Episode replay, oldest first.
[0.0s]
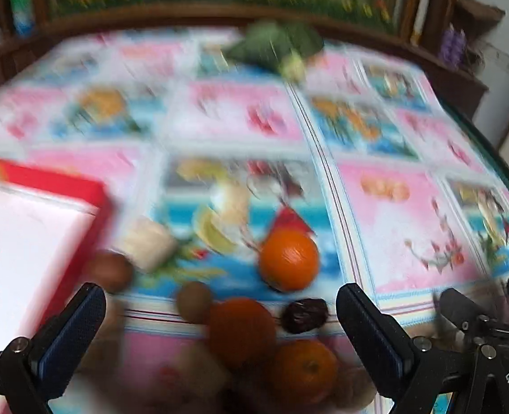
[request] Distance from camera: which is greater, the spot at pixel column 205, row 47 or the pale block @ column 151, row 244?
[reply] the spot at pixel column 205, row 47
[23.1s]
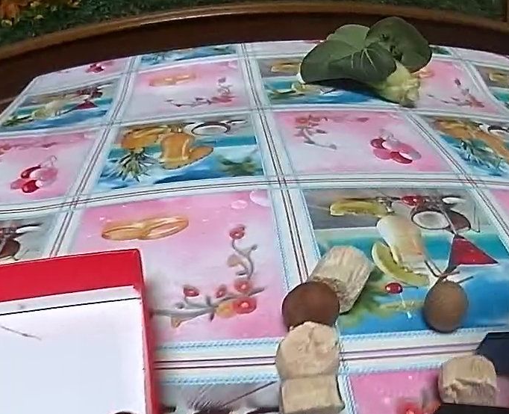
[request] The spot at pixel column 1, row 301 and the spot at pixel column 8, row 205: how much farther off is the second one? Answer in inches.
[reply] about 4.3 in
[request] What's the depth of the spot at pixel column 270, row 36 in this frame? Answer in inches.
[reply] about 48.9 in
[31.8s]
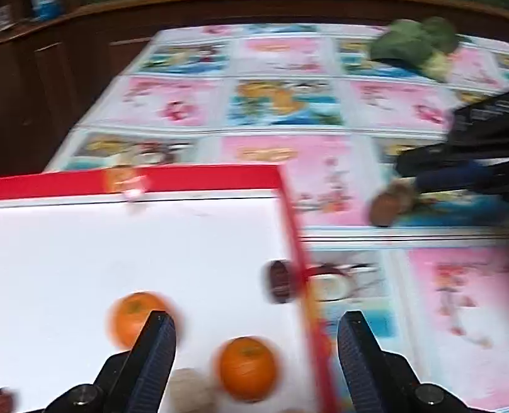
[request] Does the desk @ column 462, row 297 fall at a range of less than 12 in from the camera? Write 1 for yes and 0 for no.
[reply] 1
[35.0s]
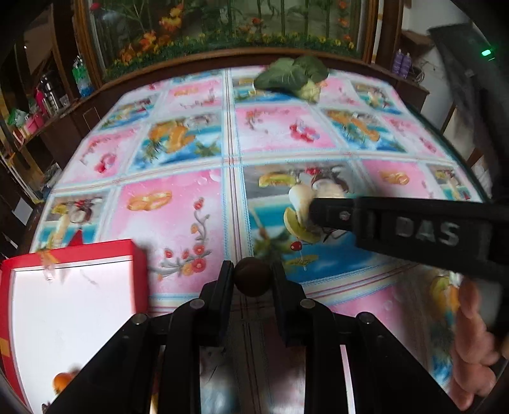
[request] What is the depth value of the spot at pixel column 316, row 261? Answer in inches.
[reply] about 5.6 in
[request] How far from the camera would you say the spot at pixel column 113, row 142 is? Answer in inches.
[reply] about 10.0 in
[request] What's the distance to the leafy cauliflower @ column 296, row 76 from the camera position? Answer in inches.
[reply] about 10.9 in
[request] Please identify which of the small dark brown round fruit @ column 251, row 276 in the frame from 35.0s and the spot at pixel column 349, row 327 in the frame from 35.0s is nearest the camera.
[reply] the spot at pixel column 349, row 327 in the frame from 35.0s
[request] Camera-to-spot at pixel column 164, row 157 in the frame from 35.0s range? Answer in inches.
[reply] about 8.6 in
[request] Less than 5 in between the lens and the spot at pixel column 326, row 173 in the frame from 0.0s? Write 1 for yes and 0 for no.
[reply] 0
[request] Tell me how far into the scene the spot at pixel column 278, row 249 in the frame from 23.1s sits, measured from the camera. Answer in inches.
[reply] about 10.0 in
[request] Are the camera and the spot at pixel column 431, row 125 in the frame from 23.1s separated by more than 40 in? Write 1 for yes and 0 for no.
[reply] 0
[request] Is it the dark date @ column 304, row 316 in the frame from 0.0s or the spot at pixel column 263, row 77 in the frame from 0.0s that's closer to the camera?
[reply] the dark date @ column 304, row 316 in the frame from 0.0s
